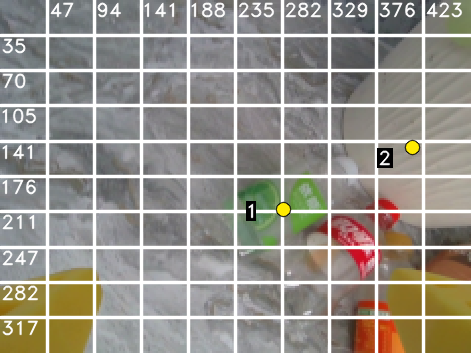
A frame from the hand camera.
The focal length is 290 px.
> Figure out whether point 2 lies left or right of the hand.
Right.
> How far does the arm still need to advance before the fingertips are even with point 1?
14.1 centimetres.
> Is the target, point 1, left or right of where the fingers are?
Right.
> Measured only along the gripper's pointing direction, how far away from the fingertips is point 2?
18.5 centimetres.
